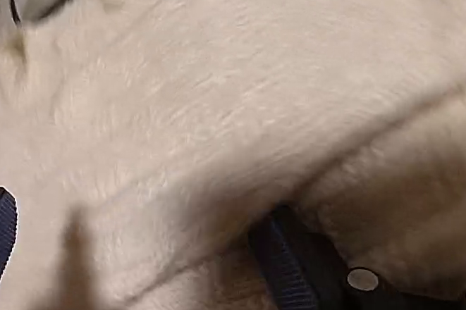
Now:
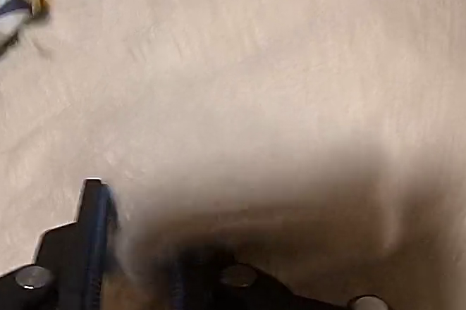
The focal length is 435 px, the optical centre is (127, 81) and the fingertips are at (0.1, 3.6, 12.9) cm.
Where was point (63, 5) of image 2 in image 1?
out of view
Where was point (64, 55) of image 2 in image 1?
[132, 7]
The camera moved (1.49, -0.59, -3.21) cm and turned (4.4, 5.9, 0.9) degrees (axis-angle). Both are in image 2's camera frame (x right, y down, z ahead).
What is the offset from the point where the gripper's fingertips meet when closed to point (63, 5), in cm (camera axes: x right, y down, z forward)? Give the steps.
In image 1: out of view, so can't triangulate
Depth ~ 27.4 cm
Right of the camera = (x - centre x) * depth / focal length = (63 - 127) * 27.4 / 435 = -4.0 cm
Down from the camera = (y - centre y) * depth / focal length = (5 - 81) * 27.4 / 435 = -4.8 cm
Offset = (right, down, depth) - fingertips = (-4.0, -4.8, 27.4) - (0.1, 3.6, 12.9) = (-4.1, -8.4, 14.5) cm
Between the fingers? no
